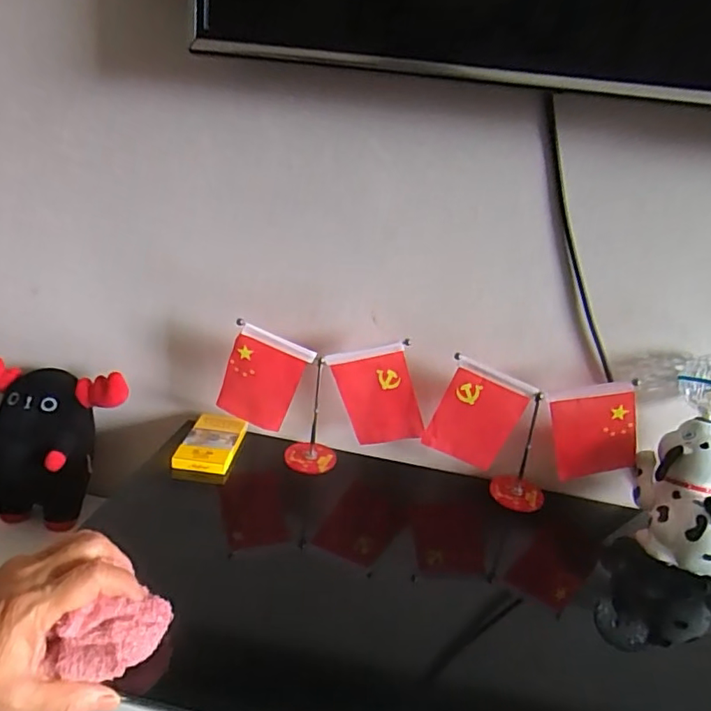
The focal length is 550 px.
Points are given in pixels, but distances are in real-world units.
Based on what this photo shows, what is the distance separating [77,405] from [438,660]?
593 millimetres

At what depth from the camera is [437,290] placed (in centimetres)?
59.6

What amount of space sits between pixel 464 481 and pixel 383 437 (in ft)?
0.368

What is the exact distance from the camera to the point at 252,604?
0.774m

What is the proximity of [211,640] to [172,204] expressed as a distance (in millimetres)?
602

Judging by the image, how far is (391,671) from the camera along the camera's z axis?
786mm

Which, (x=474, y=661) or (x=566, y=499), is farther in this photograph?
(x=474, y=661)

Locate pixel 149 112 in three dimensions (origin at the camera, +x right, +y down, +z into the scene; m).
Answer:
(-0.209, -0.245, 0.553)

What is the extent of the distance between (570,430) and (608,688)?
0.435 metres

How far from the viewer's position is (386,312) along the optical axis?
60.9cm

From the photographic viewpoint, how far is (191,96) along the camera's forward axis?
52.4 centimetres

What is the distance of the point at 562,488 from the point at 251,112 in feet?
1.701

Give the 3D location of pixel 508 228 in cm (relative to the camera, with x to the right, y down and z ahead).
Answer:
(15.6, -13.0, 55.8)

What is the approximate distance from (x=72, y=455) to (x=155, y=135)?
36.5cm

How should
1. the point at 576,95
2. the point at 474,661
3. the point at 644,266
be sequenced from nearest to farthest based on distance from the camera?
the point at 576,95, the point at 644,266, the point at 474,661

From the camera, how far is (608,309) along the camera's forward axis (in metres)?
0.575

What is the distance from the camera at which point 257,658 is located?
2.608ft

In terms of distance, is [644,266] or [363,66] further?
[644,266]

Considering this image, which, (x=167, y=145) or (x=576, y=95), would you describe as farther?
(x=167, y=145)

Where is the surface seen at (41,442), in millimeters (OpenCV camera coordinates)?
(-357, 99, 622)

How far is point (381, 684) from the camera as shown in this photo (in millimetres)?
792

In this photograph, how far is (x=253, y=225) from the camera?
0.596 meters

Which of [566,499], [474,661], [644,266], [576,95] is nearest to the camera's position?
[576,95]
